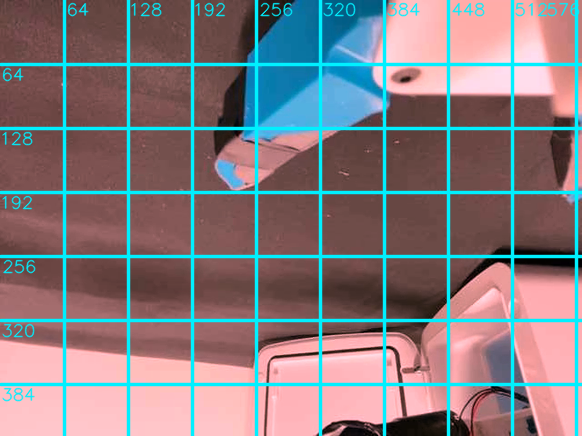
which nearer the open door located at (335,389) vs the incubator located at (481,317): the incubator
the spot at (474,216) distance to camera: 0.251 metres
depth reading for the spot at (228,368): 0.699 metres
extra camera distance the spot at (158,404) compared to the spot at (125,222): 0.371 metres
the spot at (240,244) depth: 0.295 metres
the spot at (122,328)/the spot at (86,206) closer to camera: the spot at (86,206)
